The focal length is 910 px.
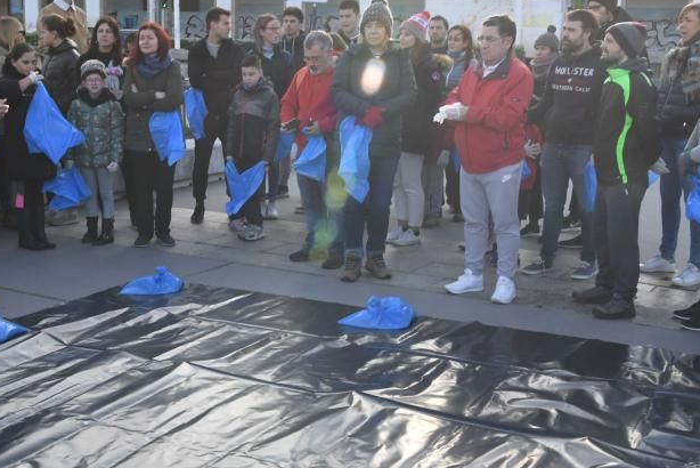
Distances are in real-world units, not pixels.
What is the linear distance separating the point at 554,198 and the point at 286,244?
2.40 m

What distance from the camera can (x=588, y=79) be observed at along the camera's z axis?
666 cm

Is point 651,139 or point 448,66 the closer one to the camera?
point 651,139

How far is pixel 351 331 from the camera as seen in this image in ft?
18.2

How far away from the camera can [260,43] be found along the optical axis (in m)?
9.25

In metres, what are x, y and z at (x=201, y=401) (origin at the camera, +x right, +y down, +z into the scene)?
(-0.72, 0.80, 4.30)

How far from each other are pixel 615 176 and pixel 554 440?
2.48 metres

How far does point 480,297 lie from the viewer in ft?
21.2

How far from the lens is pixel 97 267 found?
23.1 ft

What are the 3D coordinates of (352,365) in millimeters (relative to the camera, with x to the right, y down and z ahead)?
(15, 716, 4901)

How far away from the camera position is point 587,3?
7.76 meters

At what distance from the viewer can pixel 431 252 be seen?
7.85m

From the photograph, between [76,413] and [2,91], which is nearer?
[76,413]

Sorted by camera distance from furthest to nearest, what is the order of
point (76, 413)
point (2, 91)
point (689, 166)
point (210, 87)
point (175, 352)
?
point (210, 87), point (2, 91), point (689, 166), point (175, 352), point (76, 413)

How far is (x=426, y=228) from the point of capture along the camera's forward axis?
29.2 ft

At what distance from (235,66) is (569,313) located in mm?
4324

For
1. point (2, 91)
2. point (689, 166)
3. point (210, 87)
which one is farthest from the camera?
point (210, 87)

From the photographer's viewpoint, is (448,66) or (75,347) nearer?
(75,347)

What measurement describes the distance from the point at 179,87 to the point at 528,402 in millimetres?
4601

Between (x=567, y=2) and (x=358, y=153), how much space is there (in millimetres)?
24488

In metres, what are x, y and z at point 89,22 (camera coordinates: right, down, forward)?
(-12.91, -10.46, 44.91)

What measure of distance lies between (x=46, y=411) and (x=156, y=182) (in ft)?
13.1

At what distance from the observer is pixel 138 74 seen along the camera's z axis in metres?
7.76
